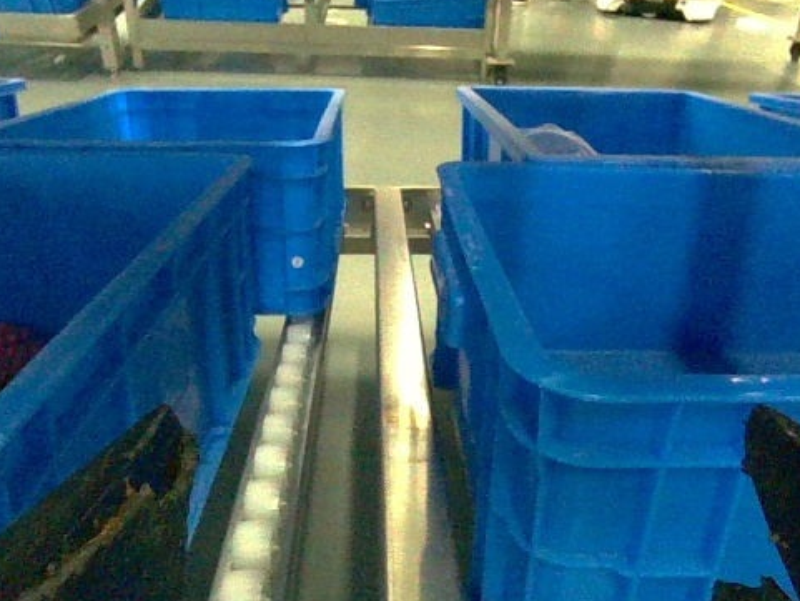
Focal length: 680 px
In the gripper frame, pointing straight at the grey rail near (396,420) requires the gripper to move down.
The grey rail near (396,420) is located 39.2 cm from the end effector's fingertips.
